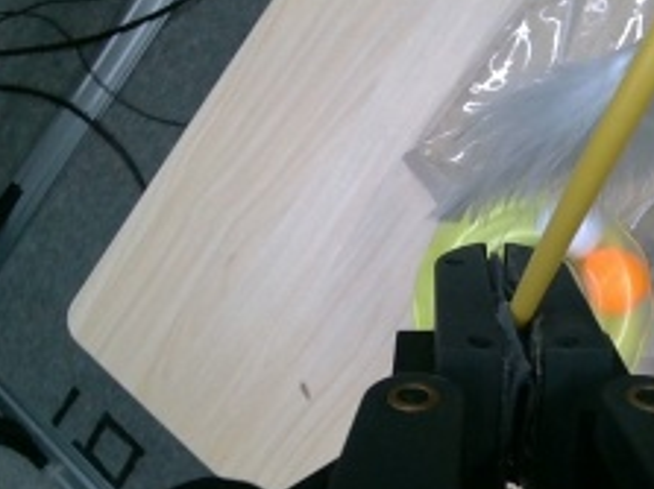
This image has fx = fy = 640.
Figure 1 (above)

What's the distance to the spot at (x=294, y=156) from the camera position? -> 0.54 meters.
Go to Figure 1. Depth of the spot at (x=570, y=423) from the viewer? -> 0.08 meters.
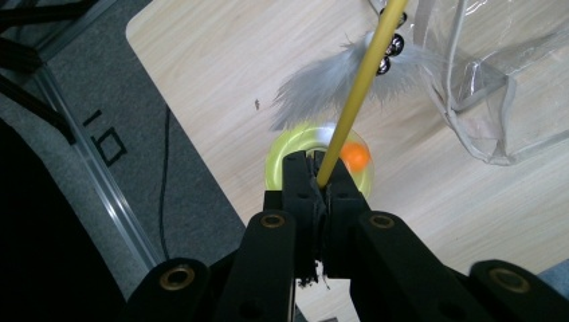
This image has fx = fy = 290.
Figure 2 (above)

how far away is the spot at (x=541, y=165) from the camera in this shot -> 0.36 meters.
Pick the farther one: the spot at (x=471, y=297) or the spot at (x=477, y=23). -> The spot at (x=477, y=23).
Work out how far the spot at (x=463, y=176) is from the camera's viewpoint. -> 0.37 meters.
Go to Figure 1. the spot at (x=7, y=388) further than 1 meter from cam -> Yes.
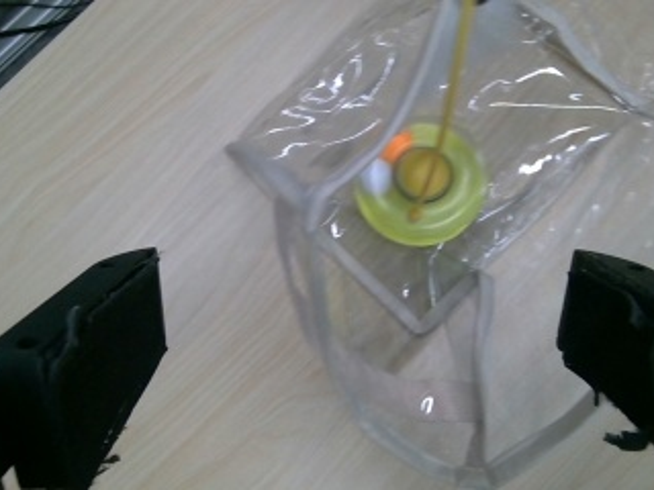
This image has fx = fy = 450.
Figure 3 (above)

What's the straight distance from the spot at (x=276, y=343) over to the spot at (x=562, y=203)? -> 0.24 meters.
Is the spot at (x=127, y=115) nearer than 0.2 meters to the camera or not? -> No.
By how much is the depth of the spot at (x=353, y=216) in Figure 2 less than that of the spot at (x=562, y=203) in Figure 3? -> 0.26 meters.
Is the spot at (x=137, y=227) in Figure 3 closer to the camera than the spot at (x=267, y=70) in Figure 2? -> Yes.
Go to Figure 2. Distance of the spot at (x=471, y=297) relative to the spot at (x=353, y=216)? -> 0.04 meters.
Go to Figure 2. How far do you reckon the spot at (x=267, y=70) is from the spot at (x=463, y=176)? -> 0.29 meters.
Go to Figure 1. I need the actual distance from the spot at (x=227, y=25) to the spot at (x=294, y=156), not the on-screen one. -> 0.87 meters.
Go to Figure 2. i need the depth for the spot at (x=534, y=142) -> 0.25 meters.
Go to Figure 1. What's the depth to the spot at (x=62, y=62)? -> 1.45 meters.
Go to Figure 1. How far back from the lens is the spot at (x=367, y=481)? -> 0.06 meters.
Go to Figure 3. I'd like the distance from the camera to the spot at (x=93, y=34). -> 0.36 meters.
